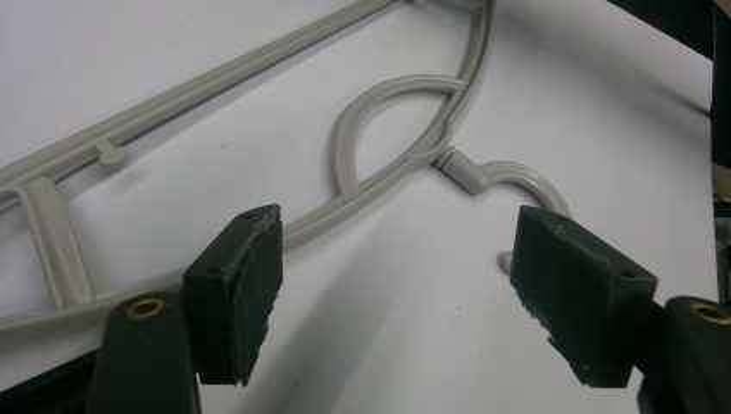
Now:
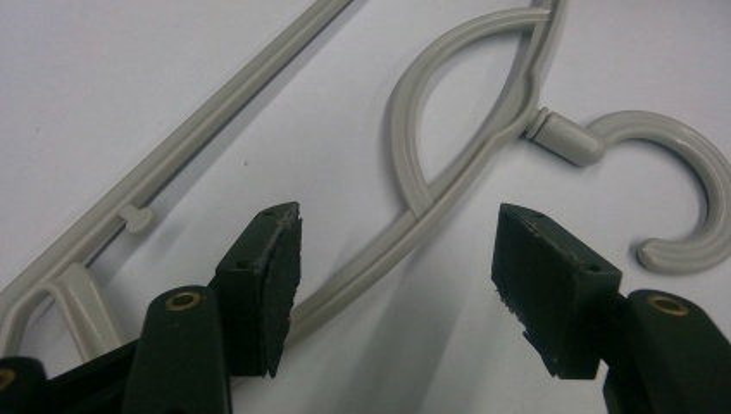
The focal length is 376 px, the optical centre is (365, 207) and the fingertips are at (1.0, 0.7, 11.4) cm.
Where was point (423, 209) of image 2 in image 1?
[351, 197]
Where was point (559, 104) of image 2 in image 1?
[463, 147]
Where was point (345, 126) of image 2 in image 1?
[301, 128]
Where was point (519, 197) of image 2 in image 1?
[428, 208]
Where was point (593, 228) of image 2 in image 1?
[474, 239]
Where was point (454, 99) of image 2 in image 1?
[388, 127]
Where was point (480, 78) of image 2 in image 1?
[411, 117]
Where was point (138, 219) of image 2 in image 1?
[112, 155]
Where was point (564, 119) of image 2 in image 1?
[465, 157]
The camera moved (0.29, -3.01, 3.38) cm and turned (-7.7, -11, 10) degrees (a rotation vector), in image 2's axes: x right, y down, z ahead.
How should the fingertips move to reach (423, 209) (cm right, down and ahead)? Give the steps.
In image 1: (351, 197)
Lens distortion: small
With the camera's turn undone = (351, 197) rotated by (7.7, 11, -10) degrees = (418, 142)
Shift in y = 142 - 209 = -67 px
Pixels from centre = 142 - 207 = -65 px
Depth = (focal length * move down - pixels from centre * move ahead) / shift = (376 * (-3.01) - (-65) * 3.38) / (-67) = (-1131.76 - (-219.7)) / (-67) = -912.06 / (-67) = 13.6 cm
Right of the camera = (x - centre x) * depth / focal length = (423 - 365) * 13.6 / 376 = 2.1 cm
Down from the camera = (y - centre y) * depth / focal length = (209 - 207) * 13.6 / 376 = 0.1 cm
Offset = (right, down, depth) - fingertips = (2.1, 0.1, 13.6) - (1.0, 0.7, 11.4) = (1.1, -0.6, 2.2) cm
Between the fingers? no
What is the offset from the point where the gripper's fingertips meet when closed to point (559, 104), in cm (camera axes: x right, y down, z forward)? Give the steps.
In image 1: (463, 147)
Lens distortion: small
With the camera's turn undone = (463, 147) rotated by (7.7, 11, -10) degrees = (532, 63)
Shift in y = 63 - 104 = -41 px
Pixels from centre = 63 - 207 = -144 px
Depth = (focal length * move down - pixels from centre * move ahead) / shift = (376 * (-3.01) - (-144) * 3.38) / (-41) = (-1131.76 - (-486.72)) / (-41) = -645.04 / (-41) = 15.7 cm
Right of the camera = (x - centre x) * depth / focal length = (559 - 365) * 15.7 / 376 = 8.1 cm
Down from the camera = (y - centre y) * depth / focal length = (104 - 207) * 15.7 / 376 = -4.3 cm
Offset = (right, down, depth) - fingertips = (8.1, -4.3, 15.7) - (1.0, 0.7, 11.4) = (7.1, -5.0, 4.3) cm
Between the fingers? no
